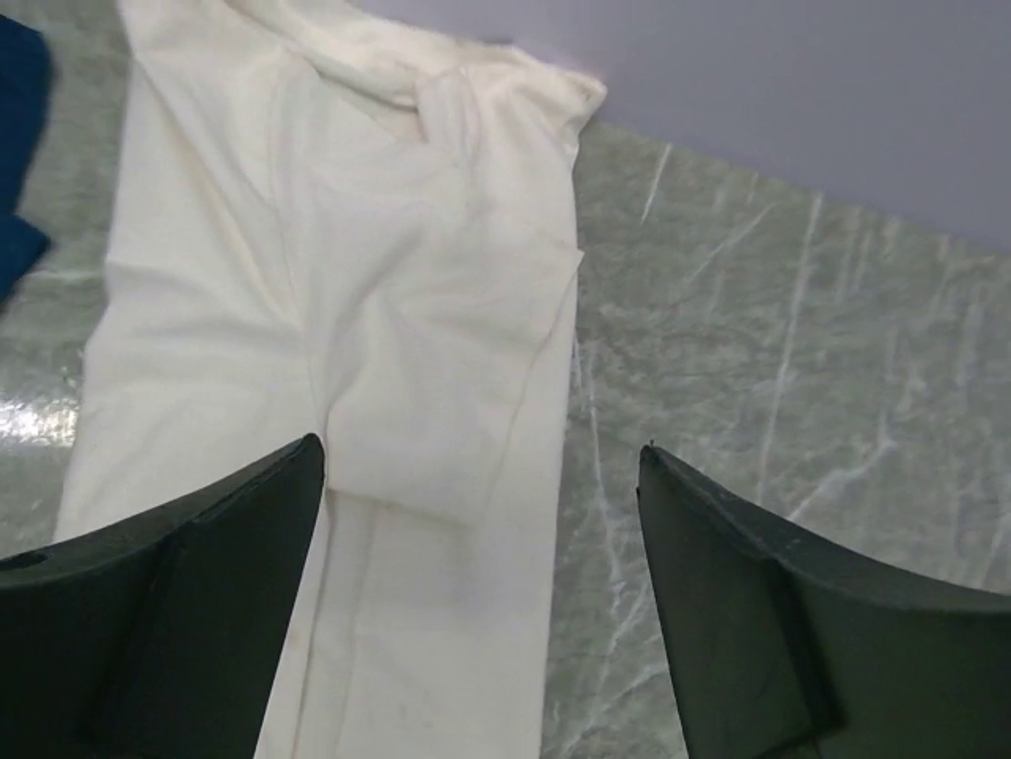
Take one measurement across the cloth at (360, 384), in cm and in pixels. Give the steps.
Real size ≈ 25.1 cm
Edge pixels: (86, 358), (566, 405)
Size in pixels = √((566 - 86)² + (405 - 358)²) = 482 px
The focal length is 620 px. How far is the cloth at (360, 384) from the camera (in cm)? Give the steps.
Distance = focal length × real size / size in pixels = 620 × 25.1 / 482 = 32.3 cm
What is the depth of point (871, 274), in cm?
50.9
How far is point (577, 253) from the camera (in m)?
0.386
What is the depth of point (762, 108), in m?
0.391
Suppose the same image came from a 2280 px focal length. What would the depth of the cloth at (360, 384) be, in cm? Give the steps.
Distance = focal length × real size / size in pixels = 2280 × 25.1 / 482 = 118.7 cm
